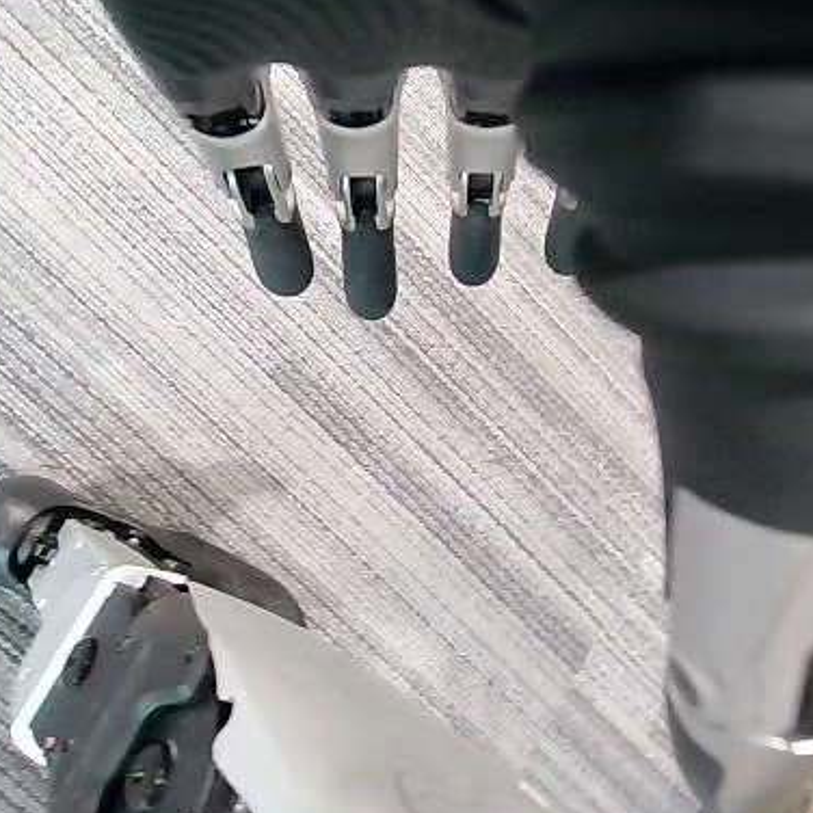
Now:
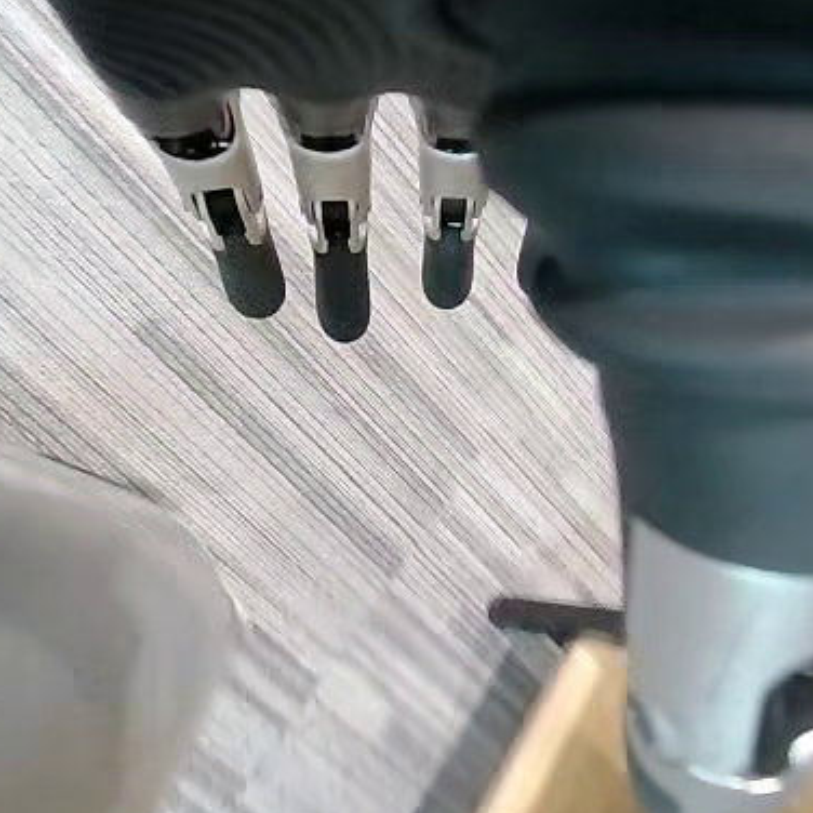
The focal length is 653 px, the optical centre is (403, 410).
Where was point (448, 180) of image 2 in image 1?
moved
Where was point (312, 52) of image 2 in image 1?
on the gripper
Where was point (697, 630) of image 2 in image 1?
on the gripper
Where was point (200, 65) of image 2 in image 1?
on the gripper
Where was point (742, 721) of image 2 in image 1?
on the gripper
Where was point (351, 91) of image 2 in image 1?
on the gripper
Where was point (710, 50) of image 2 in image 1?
on the gripper
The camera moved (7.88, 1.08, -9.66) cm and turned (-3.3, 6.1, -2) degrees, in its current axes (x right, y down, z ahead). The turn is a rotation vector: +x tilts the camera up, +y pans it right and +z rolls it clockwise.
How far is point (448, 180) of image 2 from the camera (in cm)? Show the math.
In image 1: it moved, so can't triangulate
Depth ≈ 14.2 cm
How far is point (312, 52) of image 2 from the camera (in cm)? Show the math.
In image 1: it moves with the camera, so can't triangulate
Depth ≈ 7.0 cm
